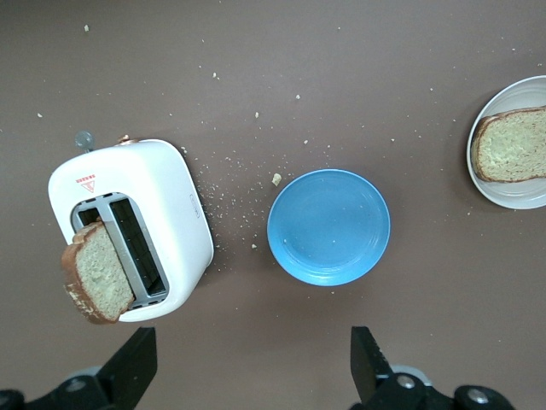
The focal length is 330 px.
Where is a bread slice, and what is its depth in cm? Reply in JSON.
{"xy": [97, 285], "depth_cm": 36.0}
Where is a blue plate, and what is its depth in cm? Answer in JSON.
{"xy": [328, 222], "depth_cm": 54.8}
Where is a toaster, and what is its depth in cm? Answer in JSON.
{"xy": [133, 184], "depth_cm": 38.1}
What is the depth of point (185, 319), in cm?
60.5
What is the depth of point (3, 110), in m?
0.518
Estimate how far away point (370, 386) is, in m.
0.116
